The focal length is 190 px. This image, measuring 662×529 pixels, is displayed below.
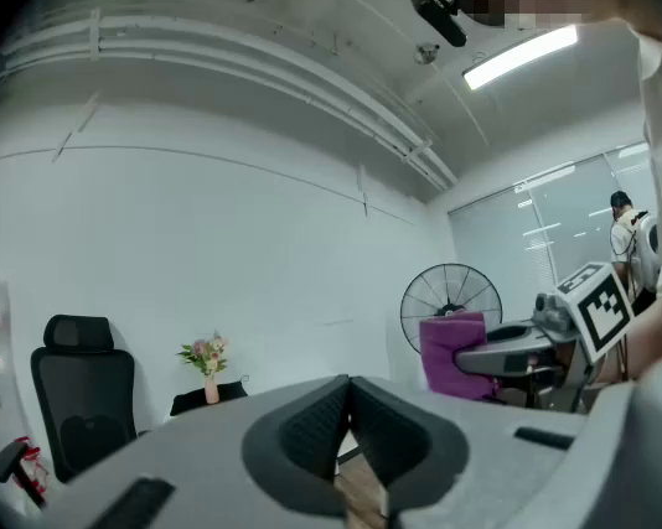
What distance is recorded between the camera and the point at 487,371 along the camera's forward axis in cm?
12.2

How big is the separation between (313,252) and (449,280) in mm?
1058

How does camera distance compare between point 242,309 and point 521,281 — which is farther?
point 521,281

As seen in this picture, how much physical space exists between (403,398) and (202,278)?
3.551ft

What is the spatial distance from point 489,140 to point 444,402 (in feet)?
10.798

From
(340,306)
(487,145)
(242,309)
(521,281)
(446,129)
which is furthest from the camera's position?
(446,129)

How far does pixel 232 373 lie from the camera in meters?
0.826

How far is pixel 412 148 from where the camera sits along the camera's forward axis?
1.797 meters

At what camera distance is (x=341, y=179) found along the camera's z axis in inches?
67.40

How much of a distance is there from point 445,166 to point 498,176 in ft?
2.394

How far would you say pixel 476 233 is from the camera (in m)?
1.974

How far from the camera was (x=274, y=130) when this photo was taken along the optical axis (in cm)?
144.0

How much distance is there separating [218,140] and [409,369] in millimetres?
2457

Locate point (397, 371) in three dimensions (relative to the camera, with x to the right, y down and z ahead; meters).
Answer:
(0.570, 0.937, 1.415)

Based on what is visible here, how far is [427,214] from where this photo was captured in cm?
257.1

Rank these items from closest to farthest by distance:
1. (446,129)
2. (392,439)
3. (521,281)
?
(392,439) → (521,281) → (446,129)

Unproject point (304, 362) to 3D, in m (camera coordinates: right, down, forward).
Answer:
(-0.172, 0.588, 1.042)

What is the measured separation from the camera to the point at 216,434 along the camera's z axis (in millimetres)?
43

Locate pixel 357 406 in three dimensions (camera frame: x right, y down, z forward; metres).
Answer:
(0.013, 0.079, 0.086)

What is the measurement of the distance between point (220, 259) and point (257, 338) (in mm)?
476

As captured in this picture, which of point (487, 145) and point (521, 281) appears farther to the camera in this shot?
point (487, 145)

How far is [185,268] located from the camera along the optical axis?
0.856 meters

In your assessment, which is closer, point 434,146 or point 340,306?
point 340,306
